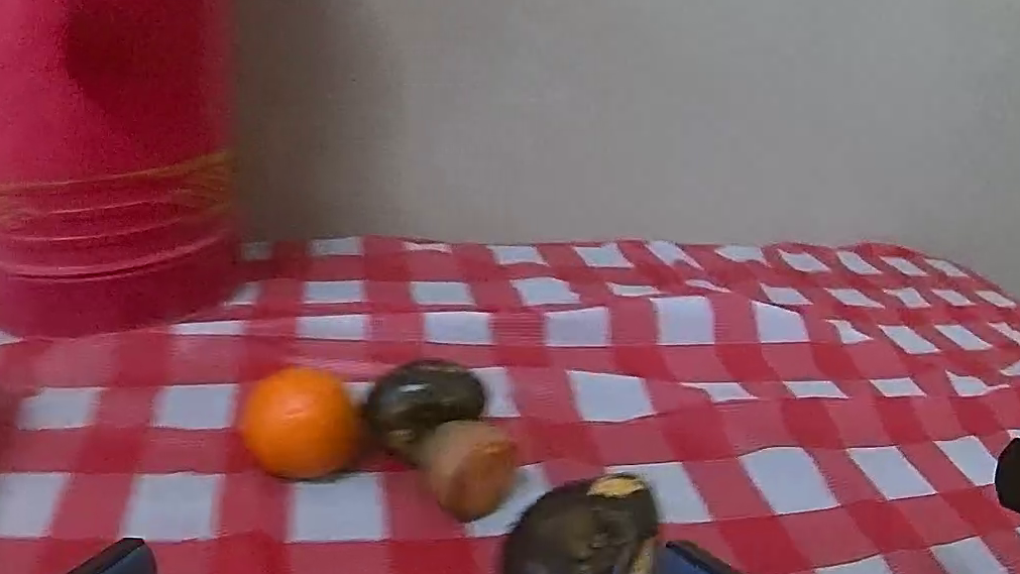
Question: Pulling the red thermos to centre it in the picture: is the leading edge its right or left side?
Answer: Right

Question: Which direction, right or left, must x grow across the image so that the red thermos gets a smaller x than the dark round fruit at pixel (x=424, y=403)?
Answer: Right

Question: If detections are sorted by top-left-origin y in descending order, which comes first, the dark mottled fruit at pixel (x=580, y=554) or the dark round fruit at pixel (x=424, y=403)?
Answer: The dark mottled fruit

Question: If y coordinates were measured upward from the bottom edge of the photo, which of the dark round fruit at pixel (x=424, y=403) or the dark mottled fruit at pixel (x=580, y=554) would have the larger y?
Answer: The dark round fruit

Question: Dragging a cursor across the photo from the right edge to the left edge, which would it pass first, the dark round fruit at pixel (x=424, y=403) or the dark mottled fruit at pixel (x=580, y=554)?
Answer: The dark mottled fruit

